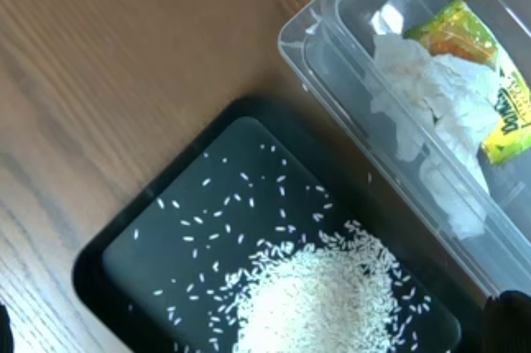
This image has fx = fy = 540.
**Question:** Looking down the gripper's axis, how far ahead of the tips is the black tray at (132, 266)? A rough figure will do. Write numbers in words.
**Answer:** Two hundred thirty-seven millimetres.

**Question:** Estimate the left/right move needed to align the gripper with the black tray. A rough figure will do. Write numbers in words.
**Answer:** Eighty-one millimetres left.

